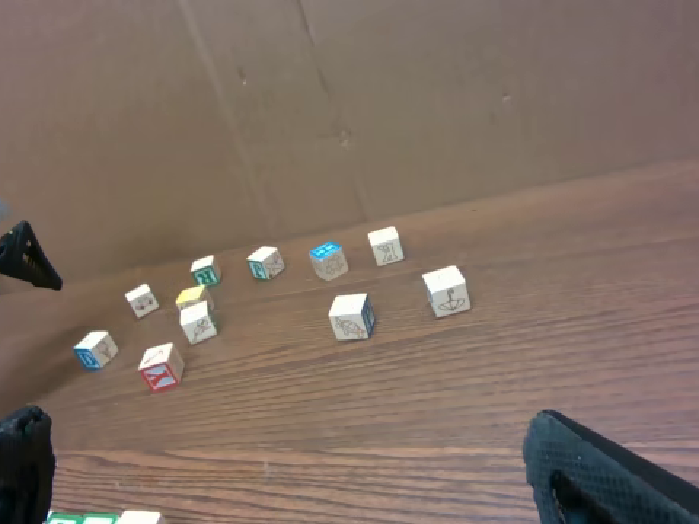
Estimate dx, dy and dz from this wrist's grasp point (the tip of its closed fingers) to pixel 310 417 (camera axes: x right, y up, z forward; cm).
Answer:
(-2.0, -8.2, 26.1)

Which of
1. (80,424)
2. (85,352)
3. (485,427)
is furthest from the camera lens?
(85,352)

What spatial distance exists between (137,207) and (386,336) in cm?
49.8

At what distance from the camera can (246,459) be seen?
0.334 metres

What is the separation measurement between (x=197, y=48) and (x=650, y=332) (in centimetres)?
55.3

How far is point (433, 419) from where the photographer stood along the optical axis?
0.323 metres

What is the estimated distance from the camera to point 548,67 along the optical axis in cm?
51.7

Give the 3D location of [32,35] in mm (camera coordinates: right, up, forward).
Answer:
(-434, 312, 600)

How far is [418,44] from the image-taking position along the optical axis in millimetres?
526

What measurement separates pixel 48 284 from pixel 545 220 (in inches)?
20.71

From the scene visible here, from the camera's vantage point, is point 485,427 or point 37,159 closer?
point 485,427

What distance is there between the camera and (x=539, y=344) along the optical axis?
14.07 inches

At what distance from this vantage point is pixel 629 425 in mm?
283

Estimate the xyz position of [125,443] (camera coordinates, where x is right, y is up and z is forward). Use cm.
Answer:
(-19.1, -15.5, 38.5)

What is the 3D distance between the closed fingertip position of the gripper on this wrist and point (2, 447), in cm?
5.3

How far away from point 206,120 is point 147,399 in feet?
1.220

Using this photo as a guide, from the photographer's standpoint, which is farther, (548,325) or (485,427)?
(548,325)

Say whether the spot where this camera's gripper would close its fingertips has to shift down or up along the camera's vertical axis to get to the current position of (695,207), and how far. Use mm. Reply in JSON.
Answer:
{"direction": "up", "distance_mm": 83}

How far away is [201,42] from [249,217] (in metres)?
0.240

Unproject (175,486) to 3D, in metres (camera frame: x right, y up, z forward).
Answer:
(-0.126, -0.163, 0.330)

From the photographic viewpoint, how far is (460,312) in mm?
415

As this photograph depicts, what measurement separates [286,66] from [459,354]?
15.56 inches

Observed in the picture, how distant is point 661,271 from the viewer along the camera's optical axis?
1.276 feet

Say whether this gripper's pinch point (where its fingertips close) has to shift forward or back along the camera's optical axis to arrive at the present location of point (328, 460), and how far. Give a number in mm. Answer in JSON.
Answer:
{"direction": "forward", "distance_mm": 222}

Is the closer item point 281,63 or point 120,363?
point 120,363

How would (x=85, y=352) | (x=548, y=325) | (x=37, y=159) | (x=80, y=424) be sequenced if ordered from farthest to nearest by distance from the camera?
(x=37, y=159)
(x=85, y=352)
(x=80, y=424)
(x=548, y=325)

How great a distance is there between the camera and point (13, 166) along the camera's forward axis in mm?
725
